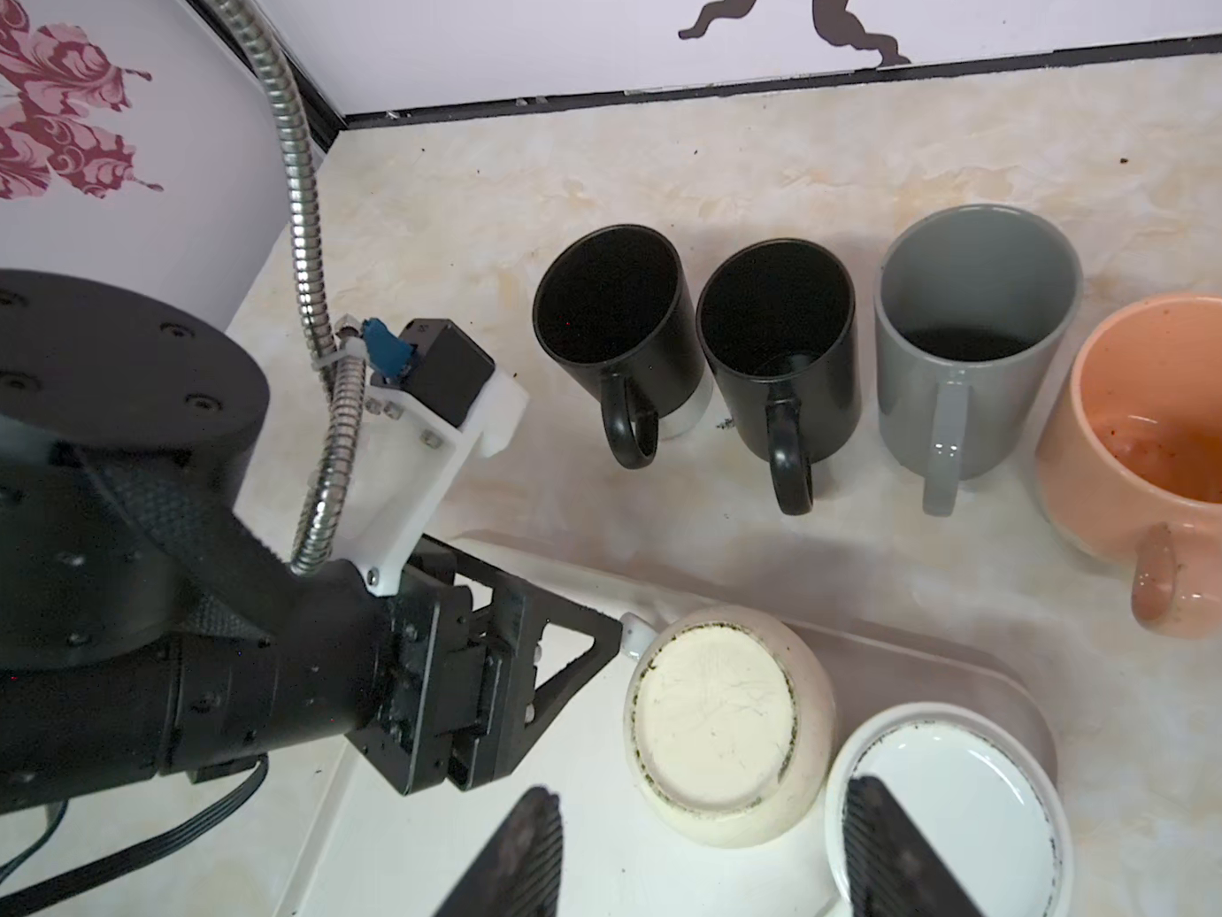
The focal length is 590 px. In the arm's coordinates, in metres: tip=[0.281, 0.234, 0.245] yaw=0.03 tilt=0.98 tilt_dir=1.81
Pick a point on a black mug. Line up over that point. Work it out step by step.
Black mug: pixel (780, 295)
Where the gripper would land: (812, 806)
Offset right in the picture ≈ 0.006 m, after correcting for the viewing angle (in raw pixels, the point is left of the landing spot)
Offset up in the picture ≈ 0.237 m
Picture right, in the arm's axes = (cos(yaw), sin(yaw)) = (cos(0.03), sin(0.03)) = (1.000, 0.030)
Picture up, in the arm's axes = (-sin(yaw), cos(yaw)) = (-0.030, 1.000)
Move = offset right × picture right + offset up × picture up = 0.006 × (1.000, 0.030) + 0.237 × (-0.030, 1.000) = (-0.001, 0.237) m
Goal = tip + move = (0.281, 0.234) + (-0.001, 0.237) = (0.280, 0.471) m
Length of the move = √((-0.001)² + 0.237²) = 0.237 m
Lined up before moving (within 0.02 m)? 0.237 ≥ 0.02, so no
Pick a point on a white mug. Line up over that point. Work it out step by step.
White mug: pixel (974, 789)
Where the gripper would land: (812, 806)
Offset right in the picture ≈ 0.058 m
Offset up in the picture ≈ 0.004 m
Picture right, in the arm's axes = (cos(yaw), sin(yaw)) = (cos(0.03), sin(0.03)) = (1.000, 0.030)
Picture up, in the arm's axes = (-sin(yaw), cos(yaw)) = (-0.030, 1.000)
Move = offset right × picture right + offset up × picture up = 0.058 × (1.000, 0.030) + 0.004 × (-0.030, 1.000) = (0.058, 0.006) m
Goal = tip + move = (0.281, 0.234) + (0.058, 0.006) = (0.339, 0.240) m
Length of the move = √(0.058² + 0.006²) = 0.058 m
Lined up before moving (within 0.02 m)? 0.058 ≥ 0.02, so no
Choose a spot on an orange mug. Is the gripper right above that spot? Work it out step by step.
Orange mug: pixel (1198, 431)
Where the gripper would land: (812, 806)
Offset right in the picture ≈ 0.196 m
Offset up in the picture ≈ 0.149 m
Picture right, in the arm's axes = (cos(yaw), sin(yaw)) = (cos(0.03), sin(0.03)) = (1.000, 0.030)
Picture up, in the arm's axes = (-sin(yaw), cos(yaw)) = (-0.030, 1.000)
Move = offset right × picture right + offset up × picture up = 0.196 × (1.000, 0.030) + 0.149 × (-0.030, 1.000) = (0.192, 0.155) m
Goal = tip + move = (0.281, 0.234) + (0.192, 0.155) = (0.473, 0.389) m
Length of the move = √(0.192² + 0.155²) = 0.247 m
Lined up (within 0.02 m)? 0.247 ≥ 0.02, so no
